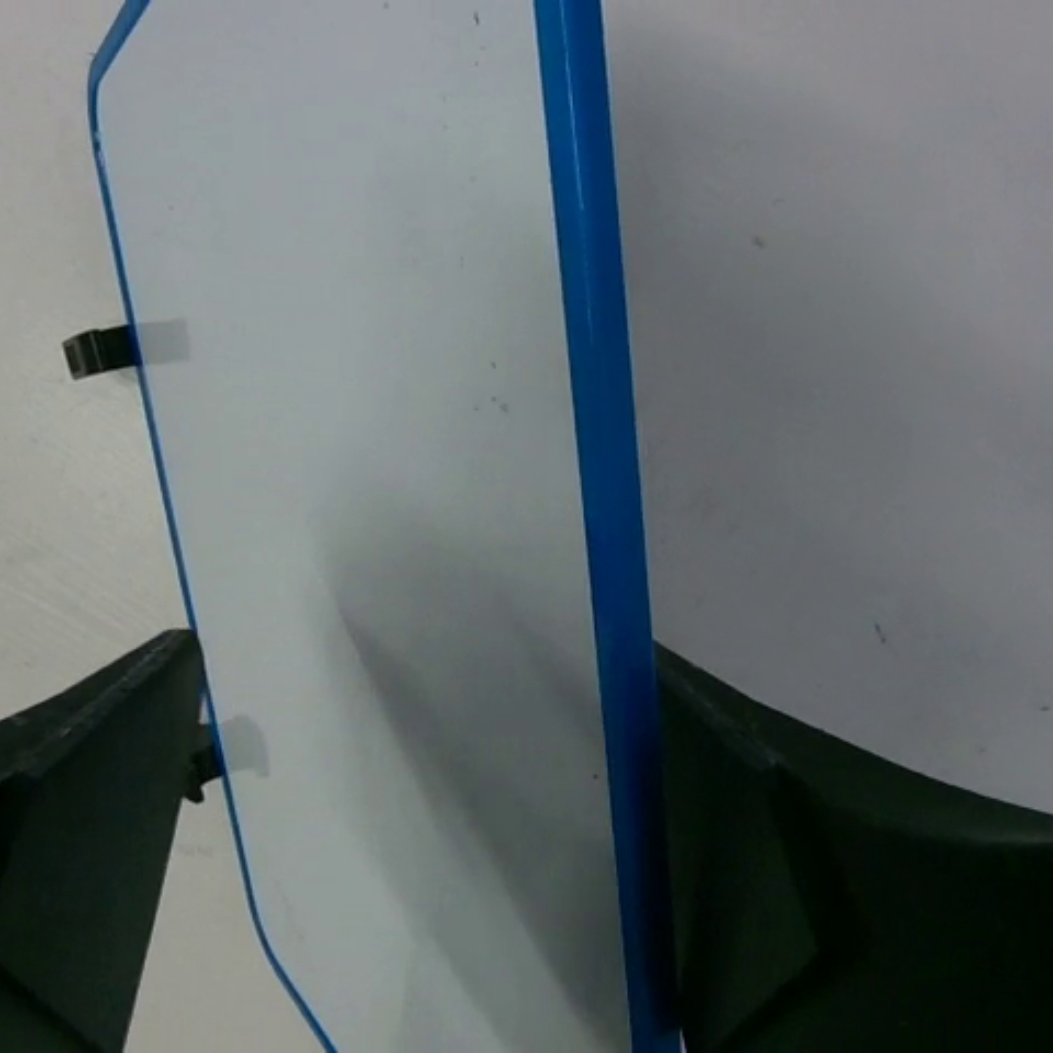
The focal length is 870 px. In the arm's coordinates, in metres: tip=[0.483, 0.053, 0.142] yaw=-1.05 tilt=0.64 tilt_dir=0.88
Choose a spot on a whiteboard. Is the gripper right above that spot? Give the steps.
Whiteboard: at (395, 505)
Where the gripper would land: (413, 594)
Error right in the picture ~ -0.005 m
Error up in the picture ~ 0.017 m
Picture right, in the arm's axes = (cos(yaw), sin(yaw)) = (cos(-1.05), sin(-1.05)) = (0.498, -0.867)
Picture up, in the arm's axes = (-sin(yaw), cos(yaw)) = (0.867, 0.498)
Move = error right * picture right + error up * picture up = -0.005 * (0.498, -0.867) + 0.017 * (0.867, 0.498) = (0.012, 0.013) m
New position = tip + move = (0.483, 0.053) + (0.012, 0.013) = (0.495, 0.066) m
Length of the move = sqrt(0.012**2 + 0.013**2) = 0.018 m
Lined up (within 0.02 m)? 0.018 < 0.02, so yes
